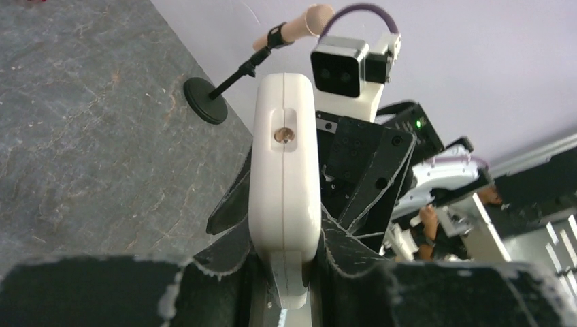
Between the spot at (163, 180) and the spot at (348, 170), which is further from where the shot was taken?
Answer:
the spot at (163, 180)
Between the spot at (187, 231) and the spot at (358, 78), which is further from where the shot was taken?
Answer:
the spot at (187, 231)
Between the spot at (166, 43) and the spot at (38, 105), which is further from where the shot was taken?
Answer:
the spot at (166, 43)
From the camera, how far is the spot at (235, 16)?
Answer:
about 0.710 meters
